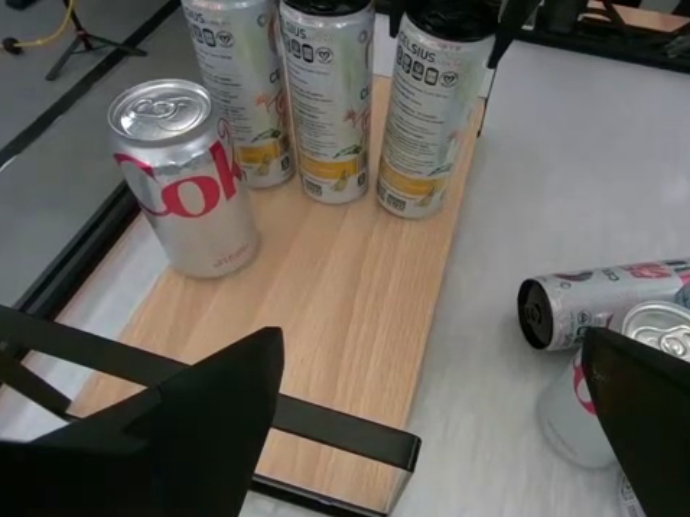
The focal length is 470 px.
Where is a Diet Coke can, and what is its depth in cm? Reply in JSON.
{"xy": [189, 174], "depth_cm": 25.6}
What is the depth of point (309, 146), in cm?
33.7
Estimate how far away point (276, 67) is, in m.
0.311
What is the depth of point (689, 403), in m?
0.073
